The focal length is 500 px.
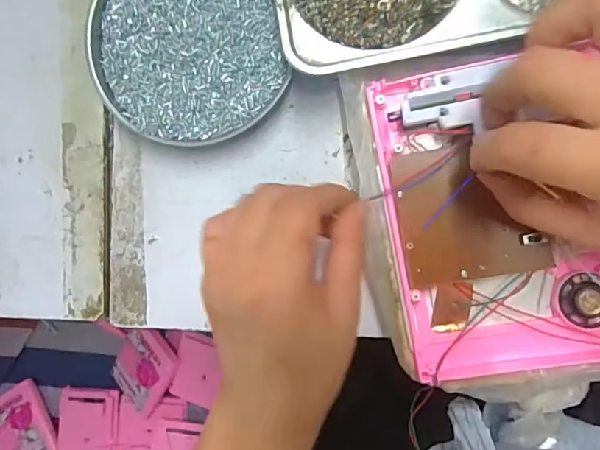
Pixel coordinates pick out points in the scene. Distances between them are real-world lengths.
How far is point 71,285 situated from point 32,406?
889mm

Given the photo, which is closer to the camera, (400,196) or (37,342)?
(400,196)

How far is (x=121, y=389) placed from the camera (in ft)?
3.391

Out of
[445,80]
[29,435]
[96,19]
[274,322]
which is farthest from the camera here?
[29,435]

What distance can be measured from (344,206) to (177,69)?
0.470ft

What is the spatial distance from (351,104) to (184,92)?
107 millimetres

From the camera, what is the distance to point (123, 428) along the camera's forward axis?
1.043 m

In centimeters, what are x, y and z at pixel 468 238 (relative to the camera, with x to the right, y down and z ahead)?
(9.0, 0.7, 26.7)

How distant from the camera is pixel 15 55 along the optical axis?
1.131 feet

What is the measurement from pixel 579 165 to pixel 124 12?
0.890 ft

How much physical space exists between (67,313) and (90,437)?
33.28 inches

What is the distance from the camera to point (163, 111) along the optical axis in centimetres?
31.0

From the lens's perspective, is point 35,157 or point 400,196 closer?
point 400,196

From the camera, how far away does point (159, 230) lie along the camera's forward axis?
34.0 centimetres

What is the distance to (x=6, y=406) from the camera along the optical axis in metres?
1.078

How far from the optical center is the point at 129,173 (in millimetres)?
343

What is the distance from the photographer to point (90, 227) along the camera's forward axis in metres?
0.339

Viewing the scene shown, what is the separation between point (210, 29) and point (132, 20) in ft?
0.161

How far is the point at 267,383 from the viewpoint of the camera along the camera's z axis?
228 millimetres

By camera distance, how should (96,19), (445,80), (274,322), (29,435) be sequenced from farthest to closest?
1. (29,435)
2. (96,19)
3. (445,80)
4. (274,322)

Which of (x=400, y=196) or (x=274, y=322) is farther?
(x=400, y=196)

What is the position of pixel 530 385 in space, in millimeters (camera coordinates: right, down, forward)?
(122, 85, 271)

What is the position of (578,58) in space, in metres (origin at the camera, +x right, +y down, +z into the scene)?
(0.100, -0.060, 0.175)
